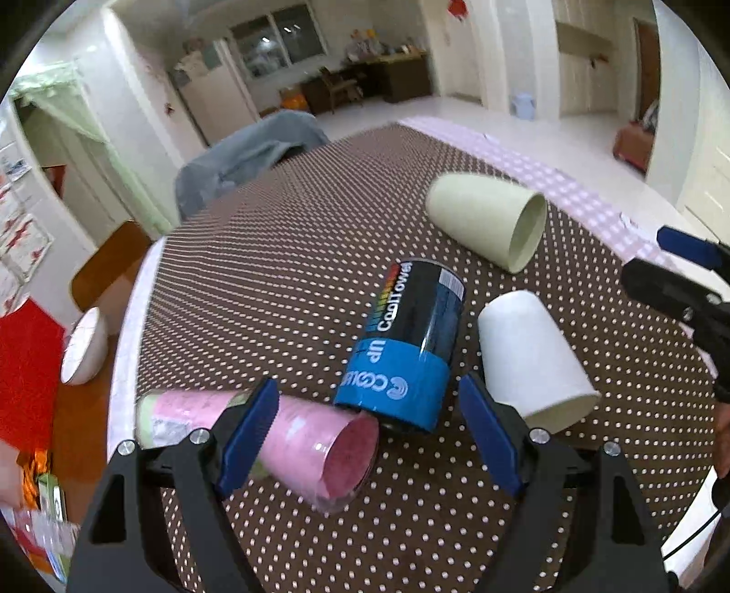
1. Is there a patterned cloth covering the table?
Yes, a patterned cloth covers the table.
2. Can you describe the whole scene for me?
Several cups in pink, white and pale green lie on their sides around a black and blue cylinder on a table with a brown dotted cloth. Black gripper parts with blue pads reach in from the edges. Behind the table is a bright room with pale walls, a window and a dark desk.
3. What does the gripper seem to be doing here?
Handling items on a table
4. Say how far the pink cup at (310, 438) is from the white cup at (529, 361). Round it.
12 centimeters
